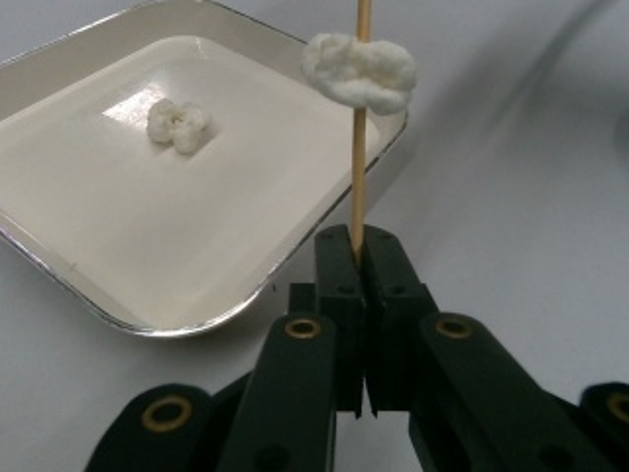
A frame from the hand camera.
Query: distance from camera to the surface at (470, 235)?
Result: 0.167 m
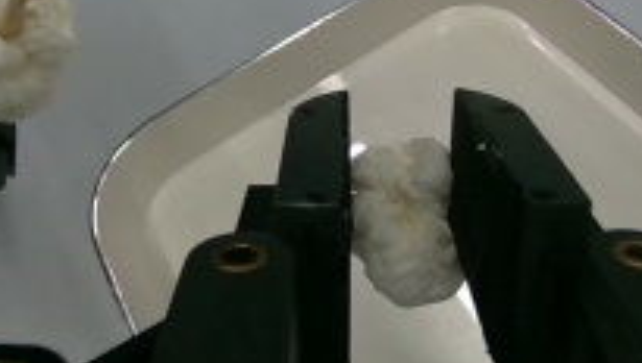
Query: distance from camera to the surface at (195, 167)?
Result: 0.209 m
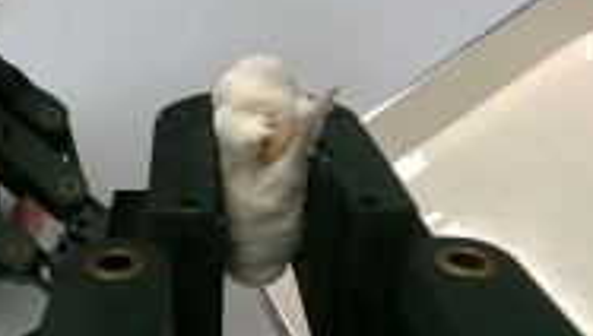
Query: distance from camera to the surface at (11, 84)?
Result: 0.186 m
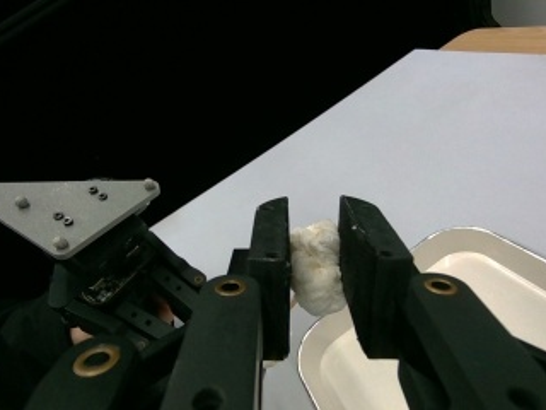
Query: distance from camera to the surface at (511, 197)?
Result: 0.266 m
